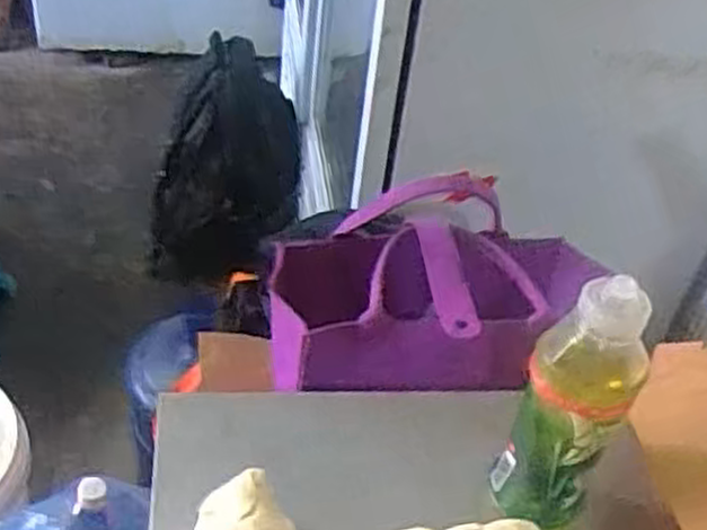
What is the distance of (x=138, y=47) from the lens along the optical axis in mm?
2394

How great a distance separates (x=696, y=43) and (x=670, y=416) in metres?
0.672

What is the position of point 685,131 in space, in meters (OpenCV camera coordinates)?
(0.457, -0.185, 1.276)

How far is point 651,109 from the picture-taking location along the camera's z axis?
125.8 cm

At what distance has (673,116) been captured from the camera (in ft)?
4.138

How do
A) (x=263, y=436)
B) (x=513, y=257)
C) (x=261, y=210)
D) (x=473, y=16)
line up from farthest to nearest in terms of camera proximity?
(x=261, y=210) > (x=473, y=16) > (x=513, y=257) > (x=263, y=436)

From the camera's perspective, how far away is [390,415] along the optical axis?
2.395ft

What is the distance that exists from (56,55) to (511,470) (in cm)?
208.3

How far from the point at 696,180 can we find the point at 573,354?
33.81 inches

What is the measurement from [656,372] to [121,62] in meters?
1.997

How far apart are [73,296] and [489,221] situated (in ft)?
4.043

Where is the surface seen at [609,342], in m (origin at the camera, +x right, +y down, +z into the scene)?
(0.153, 0.047, 0.547)

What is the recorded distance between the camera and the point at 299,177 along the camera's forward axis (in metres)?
1.900

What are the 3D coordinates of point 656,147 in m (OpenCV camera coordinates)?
(0.428, -0.167, 1.301)

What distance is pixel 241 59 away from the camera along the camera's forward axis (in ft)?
5.859

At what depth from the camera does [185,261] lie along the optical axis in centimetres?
195.7

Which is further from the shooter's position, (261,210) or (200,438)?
(261,210)

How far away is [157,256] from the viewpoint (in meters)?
1.974

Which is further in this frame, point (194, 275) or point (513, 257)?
point (194, 275)

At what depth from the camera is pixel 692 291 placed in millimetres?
1412

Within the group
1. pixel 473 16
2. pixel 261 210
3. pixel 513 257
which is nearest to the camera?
pixel 513 257

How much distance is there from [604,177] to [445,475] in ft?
2.537

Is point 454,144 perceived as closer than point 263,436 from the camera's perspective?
No
